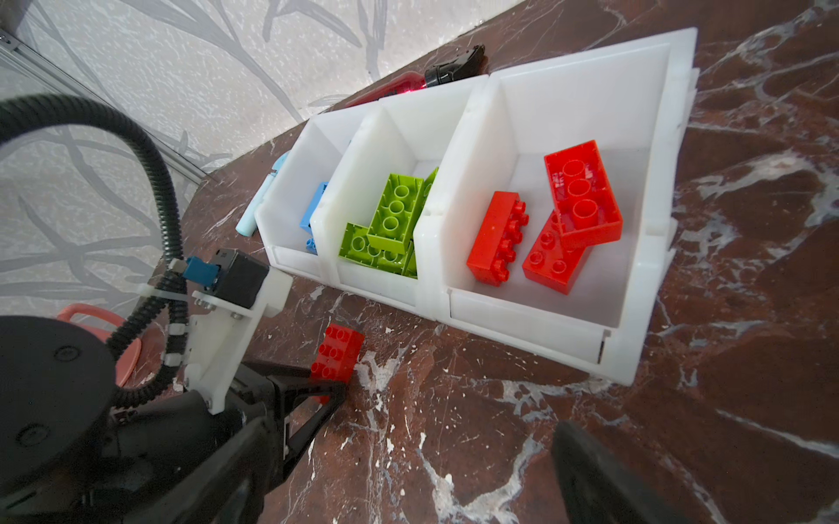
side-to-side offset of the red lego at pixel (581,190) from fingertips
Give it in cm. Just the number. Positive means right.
+11.6
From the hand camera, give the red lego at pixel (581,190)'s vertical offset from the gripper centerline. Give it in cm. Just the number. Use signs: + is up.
+4.1
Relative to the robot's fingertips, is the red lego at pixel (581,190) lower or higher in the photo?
higher
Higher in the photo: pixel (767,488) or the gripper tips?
the gripper tips
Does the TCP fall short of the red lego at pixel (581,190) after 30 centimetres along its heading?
nope
